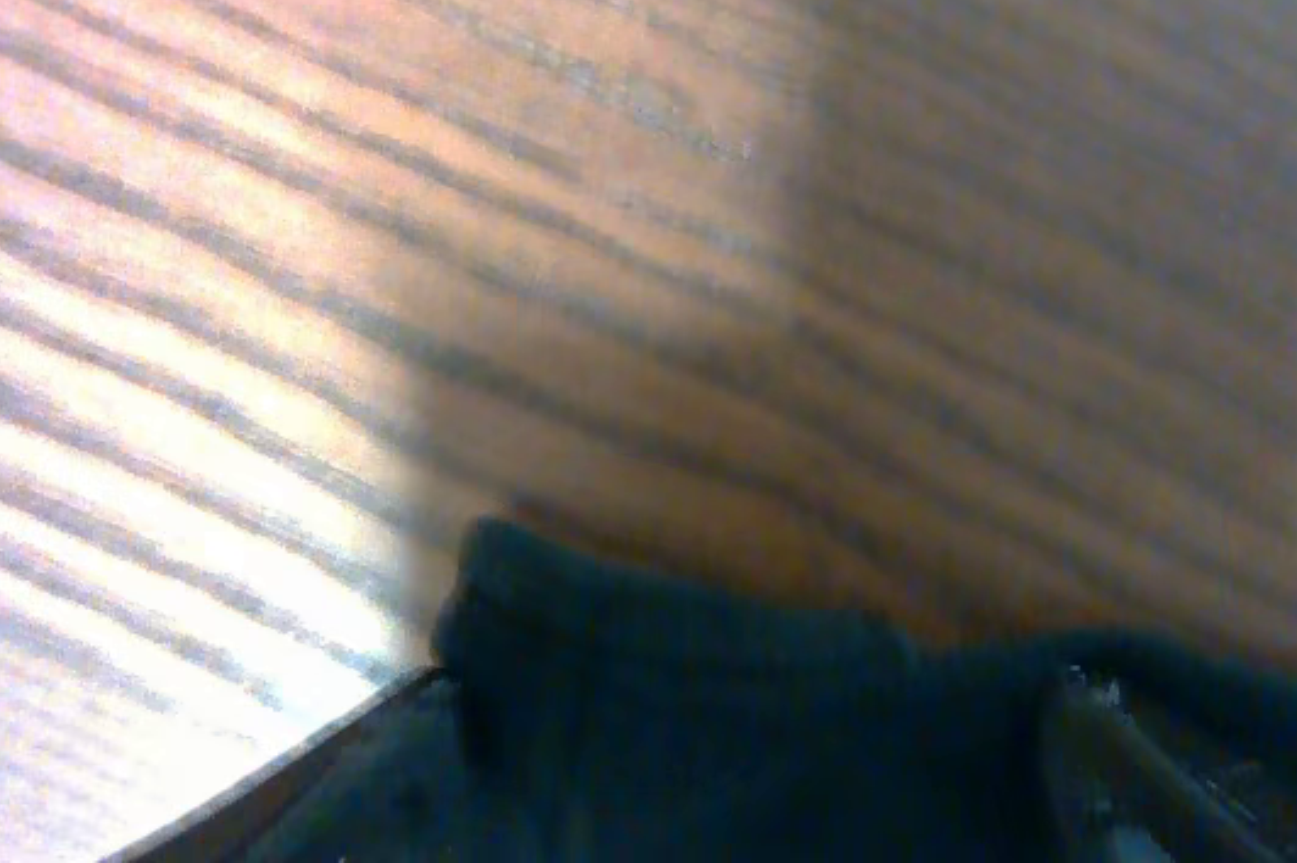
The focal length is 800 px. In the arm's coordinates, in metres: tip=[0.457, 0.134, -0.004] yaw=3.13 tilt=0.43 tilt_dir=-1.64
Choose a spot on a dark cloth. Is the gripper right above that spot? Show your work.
Dark cloth: pixel (705, 703)
Going straight down, the gripper lands at: (748, 703)
Error right in the picture ≈ -0.005 m
Error up in the picture ≈ 0.000 m
Picture right, in the arm's axes = (cos(yaw), sin(yaw)) = (cos(3.13), sin(3.13)) = (-1.000, 0.012)
Picture up, in the arm's axes = (-sin(yaw), cos(yaw)) = (-0.012, -1.000)
Move = error right × picture right + error up × picture up = -0.005 × (-1.000, 0.012) + 0.000 × (-0.012, -1.000) = (0.005, 0.000) m
Goal = tip + move = (0.457, 0.134) + (0.005, 0.000) = (0.462, 0.134) m
Distance to move = √(0.005² + 0.000²) = 0.005 m
Lined up (within 0.02 m)? 0.005 < 0.02, so yes
